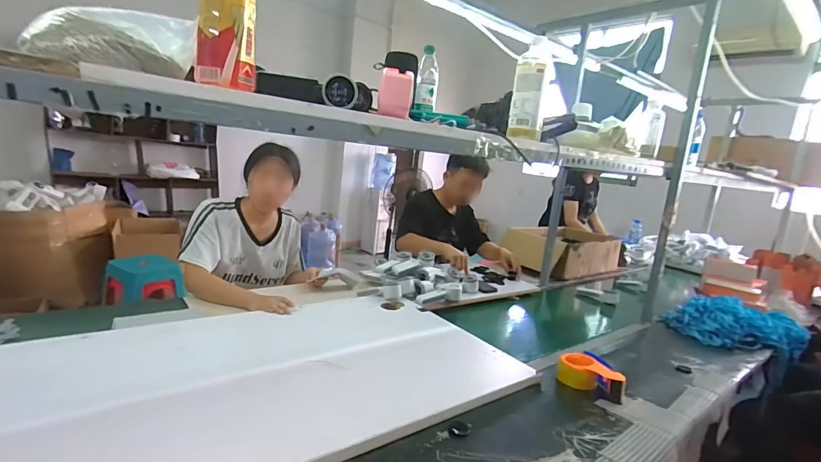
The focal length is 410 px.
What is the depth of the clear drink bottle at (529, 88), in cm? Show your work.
Edges: (540, 36), (525, 139)
Actual size ≈ 24.2 cm
Size in the image = √((540 - 525)² + (139 - 36)²) = 104 px
Depth = focal length × actual size / size in the image = 410 × 24.2 / 104 = 95.4 cm
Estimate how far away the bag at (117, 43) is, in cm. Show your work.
Edges: (23, 29), (194, 56)
Actual size ≈ 21.3 cm
Size in the image = √((194 - 23)² + (56 - 29)²) = 173 px
Depth = focal length × actual size / size in the image = 410 × 21.3 / 173 = 50.5 cm
